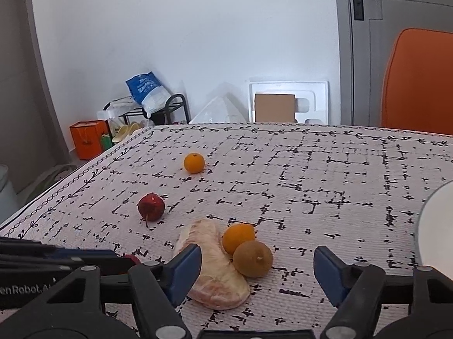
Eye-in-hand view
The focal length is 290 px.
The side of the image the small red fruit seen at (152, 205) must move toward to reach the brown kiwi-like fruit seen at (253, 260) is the right.
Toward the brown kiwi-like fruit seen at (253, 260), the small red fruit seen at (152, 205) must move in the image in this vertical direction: down.
